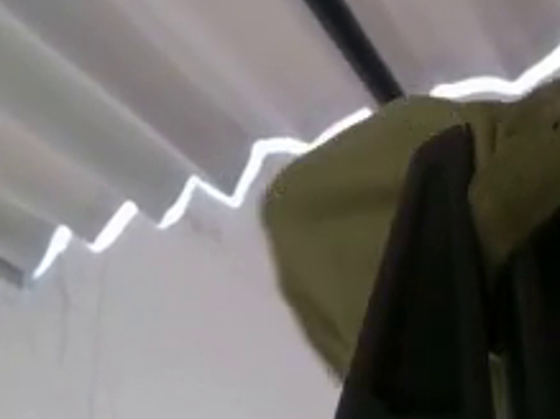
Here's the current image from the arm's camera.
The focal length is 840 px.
<question>Work out how far the spot at pixel (198, 259) is from the camera's viewpoint. Reply in plain English.</question>
<answer>The distance between the camera and the spot at pixel (198, 259) comes out to 1.61 m.</answer>
<question>is the spot at pixel (111, 70) behind the spot at pixel (157, 330) depth-wise
(yes/no)</question>
<answer>no</answer>
<question>Can you tell how far the spot at pixel (39, 85) is from the camera? Reply in plain English.</question>
<answer>Along the camera's viewing axis, the spot at pixel (39, 85) is 1.36 m out.</answer>
<question>Guess how far the spot at pixel (231, 369) is from the lens. Reply in plain English.</question>
<answer>The camera sees the spot at pixel (231, 369) at a depth of 1.46 m.</answer>
